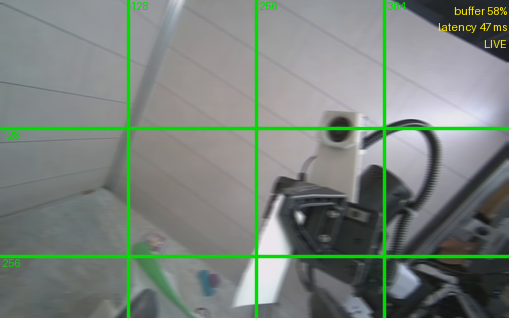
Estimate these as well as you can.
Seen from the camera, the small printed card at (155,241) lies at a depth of 67 cm.
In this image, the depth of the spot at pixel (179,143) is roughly 74 cm.
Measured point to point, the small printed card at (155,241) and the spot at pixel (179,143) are 33 cm apart.
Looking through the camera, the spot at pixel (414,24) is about 61 cm away.
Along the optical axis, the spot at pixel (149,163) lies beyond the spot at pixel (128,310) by 70 cm.
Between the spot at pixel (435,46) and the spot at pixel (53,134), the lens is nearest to the spot at pixel (53,134).
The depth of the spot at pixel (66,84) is 48 cm.
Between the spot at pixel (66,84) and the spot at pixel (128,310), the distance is 62 cm.
